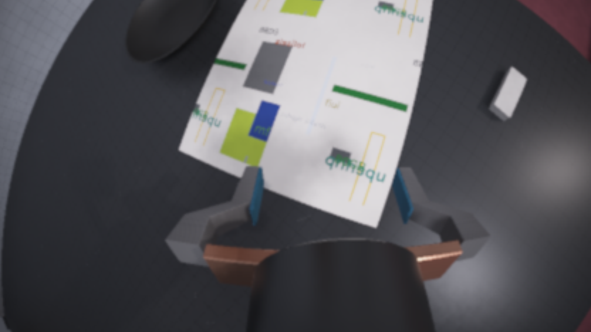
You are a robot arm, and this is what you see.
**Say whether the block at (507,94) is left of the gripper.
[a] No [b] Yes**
[a]

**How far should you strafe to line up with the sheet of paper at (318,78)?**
left: 2 mm

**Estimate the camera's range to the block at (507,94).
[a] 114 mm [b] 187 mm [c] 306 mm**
[b]

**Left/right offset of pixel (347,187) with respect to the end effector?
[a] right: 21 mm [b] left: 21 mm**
[a]

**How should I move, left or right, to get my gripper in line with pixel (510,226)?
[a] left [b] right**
[b]

